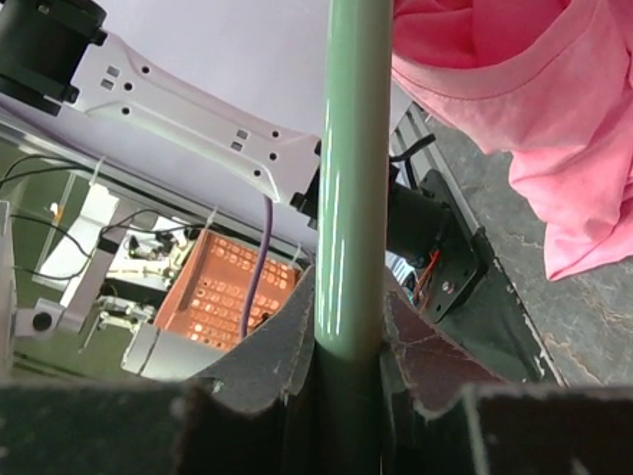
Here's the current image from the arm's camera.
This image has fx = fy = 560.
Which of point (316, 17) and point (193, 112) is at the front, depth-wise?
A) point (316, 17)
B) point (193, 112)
B) point (193, 112)
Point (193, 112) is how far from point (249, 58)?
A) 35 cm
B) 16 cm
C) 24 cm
A) 35 cm
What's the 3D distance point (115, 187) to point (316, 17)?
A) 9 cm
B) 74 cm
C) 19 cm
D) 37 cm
D) 37 cm
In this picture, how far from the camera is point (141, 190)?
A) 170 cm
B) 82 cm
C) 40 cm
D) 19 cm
B) 82 cm
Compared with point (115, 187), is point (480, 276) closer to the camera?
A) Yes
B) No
A) Yes
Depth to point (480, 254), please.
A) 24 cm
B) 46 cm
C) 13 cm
B) 46 cm
